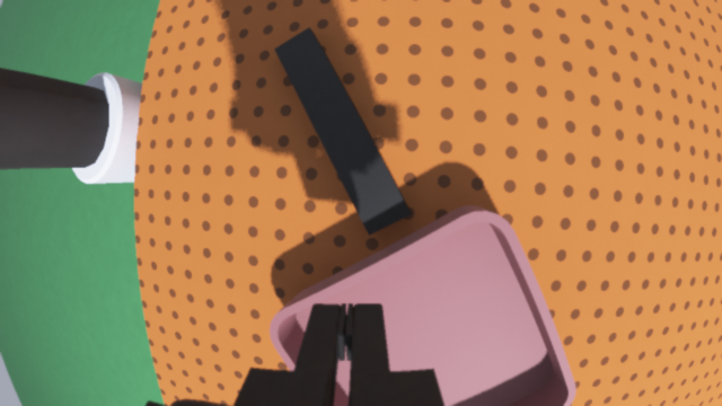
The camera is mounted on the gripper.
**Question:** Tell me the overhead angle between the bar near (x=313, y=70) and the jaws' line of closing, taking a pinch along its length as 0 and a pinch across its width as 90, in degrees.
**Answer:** 64

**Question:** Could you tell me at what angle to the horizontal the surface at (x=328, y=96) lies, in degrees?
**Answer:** 0

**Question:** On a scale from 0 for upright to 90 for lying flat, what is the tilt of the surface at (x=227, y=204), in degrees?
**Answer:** 90

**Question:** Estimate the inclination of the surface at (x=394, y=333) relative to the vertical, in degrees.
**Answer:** 90

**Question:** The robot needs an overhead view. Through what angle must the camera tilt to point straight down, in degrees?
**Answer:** 11

